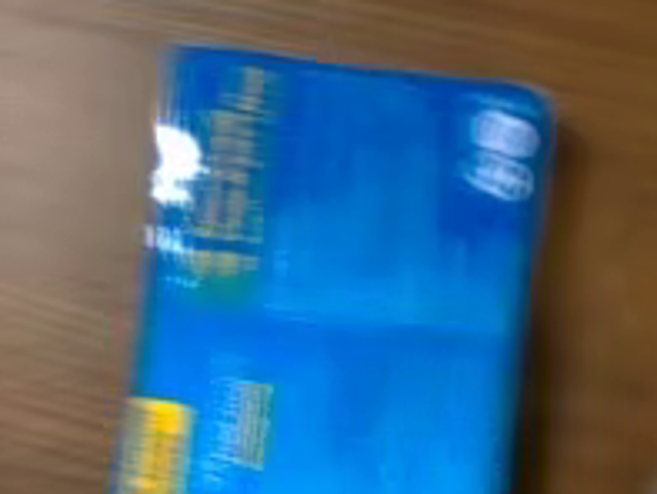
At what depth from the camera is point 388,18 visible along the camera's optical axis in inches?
10.71

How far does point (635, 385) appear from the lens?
259 mm

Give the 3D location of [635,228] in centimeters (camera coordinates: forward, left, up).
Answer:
(26.1, -7.6, 0.5)

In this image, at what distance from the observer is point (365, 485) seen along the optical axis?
9.24 inches

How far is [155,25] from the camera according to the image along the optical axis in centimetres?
27.9

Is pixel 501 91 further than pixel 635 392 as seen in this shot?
No

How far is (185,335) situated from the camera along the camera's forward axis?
0.789 feet

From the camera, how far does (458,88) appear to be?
0.778ft

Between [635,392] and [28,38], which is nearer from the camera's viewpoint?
[635,392]

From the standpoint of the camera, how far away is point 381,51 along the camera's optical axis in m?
0.27

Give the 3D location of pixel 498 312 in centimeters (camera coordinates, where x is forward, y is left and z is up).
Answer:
(23.3, -3.7, -1.4)

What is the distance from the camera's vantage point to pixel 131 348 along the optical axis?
0.28 meters

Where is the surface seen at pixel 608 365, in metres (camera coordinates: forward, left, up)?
(0.260, -0.069, -0.029)

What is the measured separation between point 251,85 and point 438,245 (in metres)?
0.05

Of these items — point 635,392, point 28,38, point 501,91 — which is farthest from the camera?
point 28,38

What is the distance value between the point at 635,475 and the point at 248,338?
100 mm

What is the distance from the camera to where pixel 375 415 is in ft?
0.77

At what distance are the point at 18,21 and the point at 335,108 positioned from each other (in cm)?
9.2

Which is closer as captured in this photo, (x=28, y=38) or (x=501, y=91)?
(x=501, y=91)

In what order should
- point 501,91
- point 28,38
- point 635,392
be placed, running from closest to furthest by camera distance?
point 501,91, point 635,392, point 28,38

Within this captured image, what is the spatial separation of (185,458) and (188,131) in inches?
2.75

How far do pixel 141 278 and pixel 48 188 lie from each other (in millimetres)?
32
